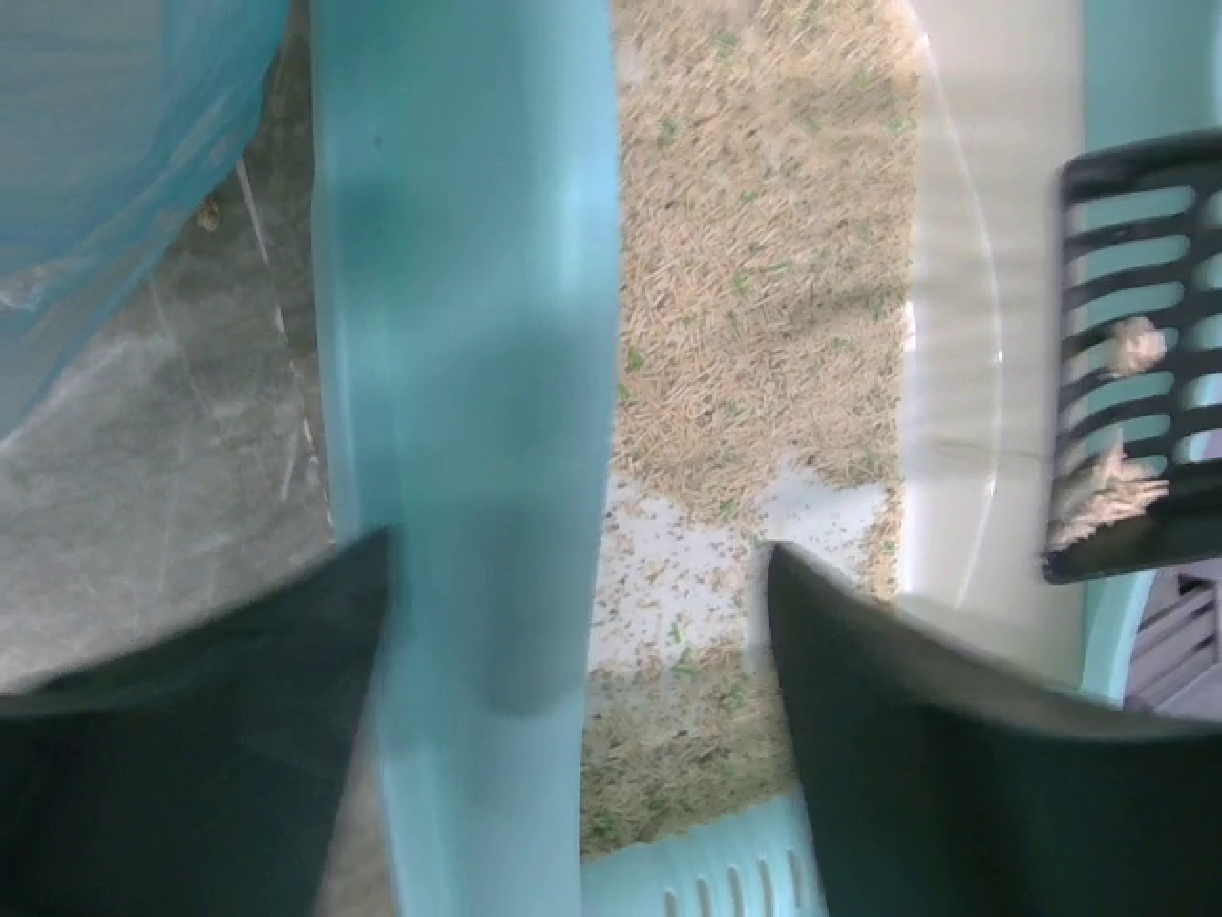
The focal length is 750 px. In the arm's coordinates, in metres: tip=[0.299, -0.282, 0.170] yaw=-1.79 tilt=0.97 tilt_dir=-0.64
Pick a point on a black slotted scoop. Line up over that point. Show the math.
Black slotted scoop: pixel (1165, 411)
Spot straight below the gripper: (566, 548)
Error right in the picture ≈ 0.139 m
Error up in the picture ≈ 0.030 m
Picture right, in the arm's axes = (cos(yaw), sin(yaw)) = (cos(-1.79), sin(-1.79)) = (-0.217, -0.976)
Picture up, in the arm's axes = (-sin(yaw), cos(yaw)) = (0.976, -0.217)
Move = error right * picture right + error up * picture up = 0.139 * (-0.217, -0.976) + 0.030 * (0.976, -0.217) = (-0.001, -0.142) m
New position = tip + move = (0.299, -0.282) + (-0.001, -0.142) = (0.298, -0.424) m
Length of the move = sqrt((-0.001)^2 + (-0.142)^2) = 0.142 m
Lined up before moving (within 0.02 m)? 0.142 >= 0.02, so no
